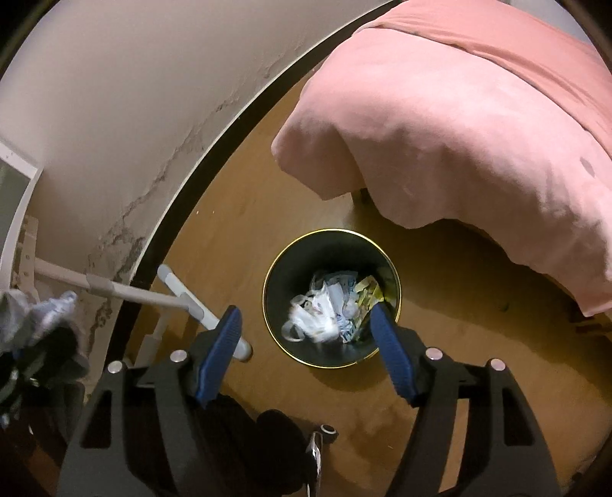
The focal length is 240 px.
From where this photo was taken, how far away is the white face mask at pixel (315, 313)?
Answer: 21.4 inches
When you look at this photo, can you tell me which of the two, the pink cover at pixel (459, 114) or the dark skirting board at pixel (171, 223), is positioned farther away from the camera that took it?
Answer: the dark skirting board
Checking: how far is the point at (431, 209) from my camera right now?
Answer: 12.8 inches
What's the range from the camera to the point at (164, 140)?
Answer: 25.5 inches
